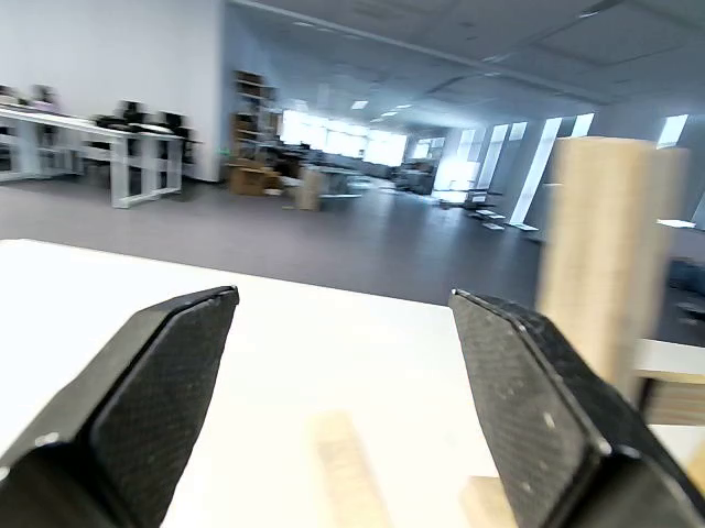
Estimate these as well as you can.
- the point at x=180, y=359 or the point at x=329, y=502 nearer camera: The point at x=180, y=359
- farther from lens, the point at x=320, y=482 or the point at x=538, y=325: The point at x=320, y=482
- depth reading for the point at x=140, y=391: 6 cm
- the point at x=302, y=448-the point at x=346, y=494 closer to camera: The point at x=346, y=494
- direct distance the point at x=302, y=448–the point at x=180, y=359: 21 cm
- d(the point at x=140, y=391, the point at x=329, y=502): 18 cm
